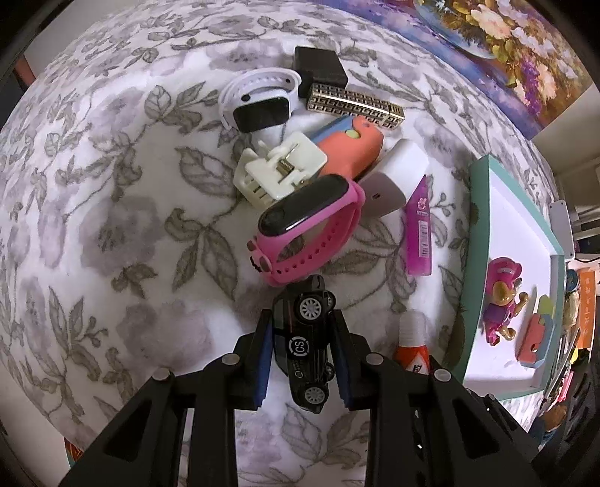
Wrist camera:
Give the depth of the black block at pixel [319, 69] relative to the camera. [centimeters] Approx. 12.6 cm.
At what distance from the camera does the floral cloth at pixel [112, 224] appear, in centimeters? Approx. 11.5 cm.
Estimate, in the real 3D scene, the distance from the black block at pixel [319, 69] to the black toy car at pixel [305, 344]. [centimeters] Approx. 17.9 cm.
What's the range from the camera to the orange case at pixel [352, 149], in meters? Approx. 0.128 m.
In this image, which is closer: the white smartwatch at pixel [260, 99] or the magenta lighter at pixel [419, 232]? The white smartwatch.
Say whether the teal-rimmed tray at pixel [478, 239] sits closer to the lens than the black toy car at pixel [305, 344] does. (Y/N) N.
